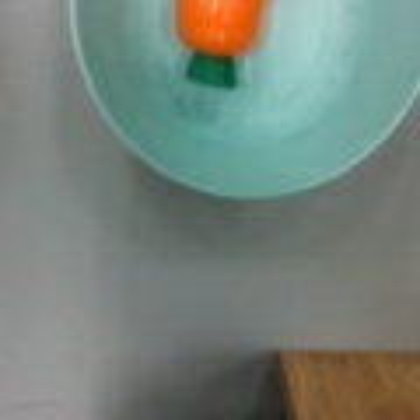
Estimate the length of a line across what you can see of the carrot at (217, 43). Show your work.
True size ≈ 2.7 cm
Endpoints: (183, 43), (253, 43)
Size in pixels = 253 - 183 = 70 px
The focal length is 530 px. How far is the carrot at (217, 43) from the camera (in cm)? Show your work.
Depth = focal length · true size / size in pixels = 530 · 2.7 / 70 = 20.4 cm
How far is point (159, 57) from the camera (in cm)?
22.9
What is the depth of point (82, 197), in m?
0.250
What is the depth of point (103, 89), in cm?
19.5
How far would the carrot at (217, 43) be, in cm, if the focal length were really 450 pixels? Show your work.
Depth = focal length · true size / size in pixels = 450 · 2.7 / 70 = 17.4 cm
